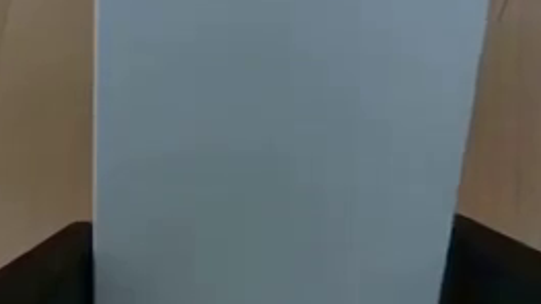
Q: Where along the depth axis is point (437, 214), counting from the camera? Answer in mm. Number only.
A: 95
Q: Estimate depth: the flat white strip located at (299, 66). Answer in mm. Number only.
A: 86
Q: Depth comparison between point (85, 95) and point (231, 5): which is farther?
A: point (85, 95)
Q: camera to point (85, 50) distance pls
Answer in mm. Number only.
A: 127
